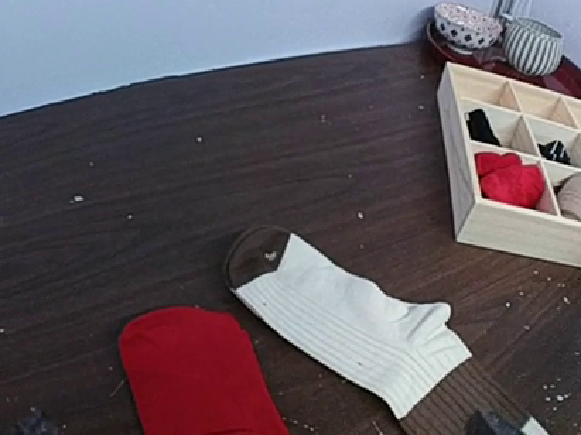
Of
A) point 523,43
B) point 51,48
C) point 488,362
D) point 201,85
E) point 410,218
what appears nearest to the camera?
point 488,362

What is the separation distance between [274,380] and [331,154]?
25.2cm

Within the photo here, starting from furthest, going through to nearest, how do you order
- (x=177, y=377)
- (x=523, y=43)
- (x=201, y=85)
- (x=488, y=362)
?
1. (x=523, y=43)
2. (x=201, y=85)
3. (x=488, y=362)
4. (x=177, y=377)

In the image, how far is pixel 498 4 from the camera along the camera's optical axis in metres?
0.796

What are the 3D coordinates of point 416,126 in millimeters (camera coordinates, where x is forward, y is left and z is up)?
(536, -148, 105)

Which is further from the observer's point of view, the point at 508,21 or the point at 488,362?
the point at 508,21

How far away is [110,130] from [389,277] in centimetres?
31.5

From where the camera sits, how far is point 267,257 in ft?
1.199

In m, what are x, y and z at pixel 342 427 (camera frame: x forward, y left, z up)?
(0.284, -0.035, -0.134)

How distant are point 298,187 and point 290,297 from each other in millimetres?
129

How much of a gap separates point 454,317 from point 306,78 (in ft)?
1.183

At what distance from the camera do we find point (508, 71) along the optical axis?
2.244ft

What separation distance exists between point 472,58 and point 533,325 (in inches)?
19.01

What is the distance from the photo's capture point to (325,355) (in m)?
0.315

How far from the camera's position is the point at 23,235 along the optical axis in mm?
357

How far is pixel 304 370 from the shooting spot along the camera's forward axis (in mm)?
310

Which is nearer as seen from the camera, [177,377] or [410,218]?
[177,377]

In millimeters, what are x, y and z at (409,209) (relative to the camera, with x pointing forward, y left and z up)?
(434, -111, 7)

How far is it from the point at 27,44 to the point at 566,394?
24.09 inches

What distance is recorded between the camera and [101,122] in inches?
18.71

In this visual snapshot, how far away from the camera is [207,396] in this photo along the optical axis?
276mm

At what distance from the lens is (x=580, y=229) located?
0.374 metres

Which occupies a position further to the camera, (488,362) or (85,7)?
(85,7)
